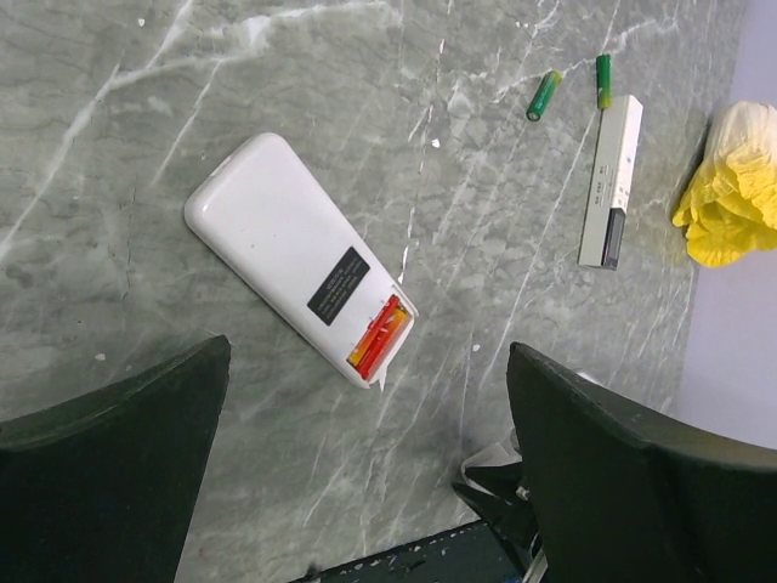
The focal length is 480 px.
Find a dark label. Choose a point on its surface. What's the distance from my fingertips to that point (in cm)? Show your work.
Where the fingertips would meet: at (368, 351), depth ≈ 14.9 cm
Dark label: at (352, 267), depth ≈ 23.2 cm
Ahead = object depth - fingertip depth = 23.2 - 14.9 = 8.3 cm
Right of the fingertips ≈ -1.1 cm
Down from the fingertips ≈ -3.1 cm
Total distance = sqrt(ahead^2 + right^2 + down^2) = sqrt(8.3^2 + (-1.1)^2 + (-3.1)^2) = 8.9 cm
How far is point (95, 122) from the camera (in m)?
0.17
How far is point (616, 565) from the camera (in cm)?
8.0
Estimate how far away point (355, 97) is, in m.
0.24
